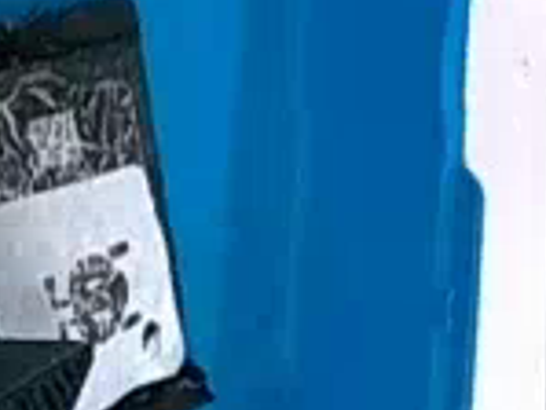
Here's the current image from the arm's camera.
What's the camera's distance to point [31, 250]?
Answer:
22.3 centimetres
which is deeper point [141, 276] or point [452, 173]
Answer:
point [452, 173]
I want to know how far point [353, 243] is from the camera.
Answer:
30.8 centimetres
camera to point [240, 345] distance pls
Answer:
31.5 centimetres
